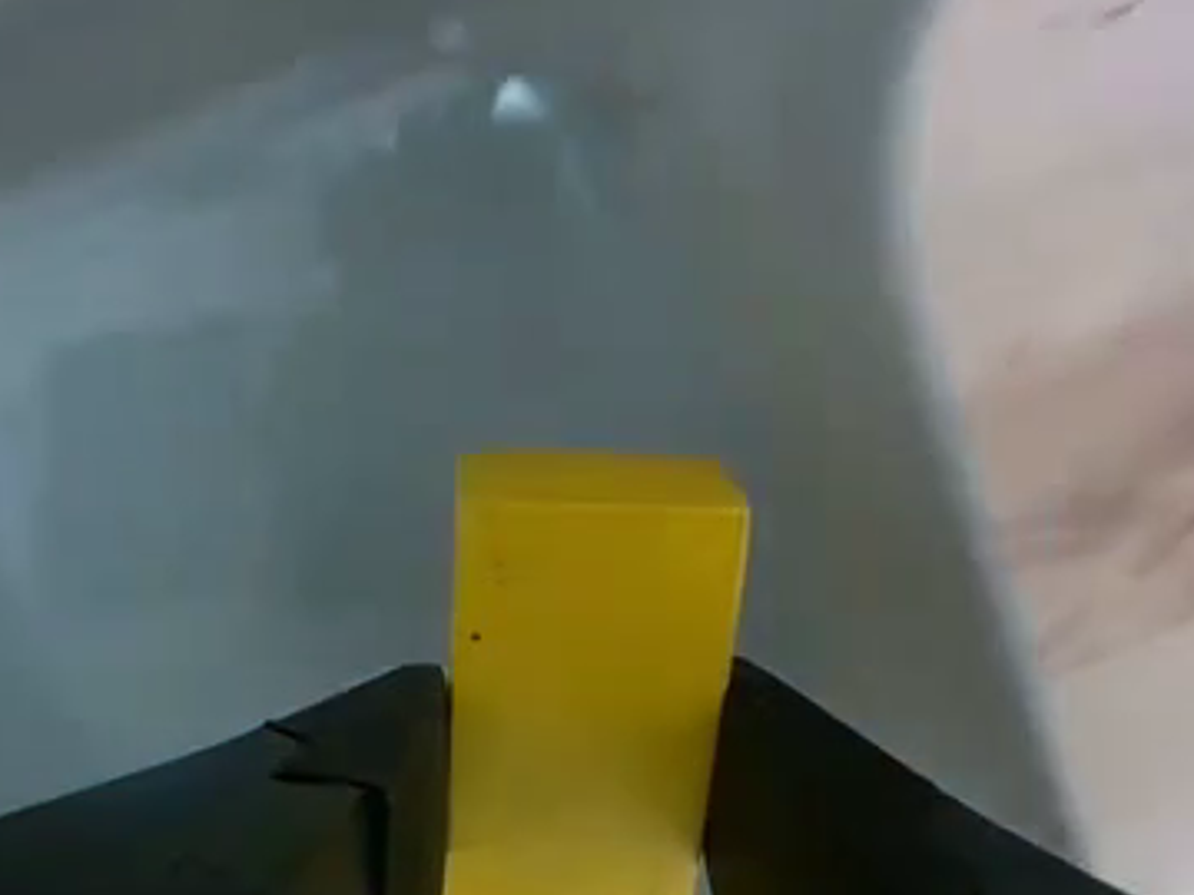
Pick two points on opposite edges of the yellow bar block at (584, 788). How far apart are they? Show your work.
Real span ≈ 2.3 cm
Endpoints: (454, 781), (705, 795)
Apparent span = √((705 - 454)² + (795 - 781)²) = 251 px
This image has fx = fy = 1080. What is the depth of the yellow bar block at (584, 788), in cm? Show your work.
Distance = focal length · real span / apparent span = 1080 · 2.3 / 251 = 9.9 cm
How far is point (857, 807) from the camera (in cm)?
7.4
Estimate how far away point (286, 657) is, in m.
0.144
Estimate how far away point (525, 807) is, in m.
0.100
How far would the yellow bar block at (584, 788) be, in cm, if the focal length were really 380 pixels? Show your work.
Distance = focal length · real span / apparent span = 380 · 2.3 / 251 = 3.5 cm
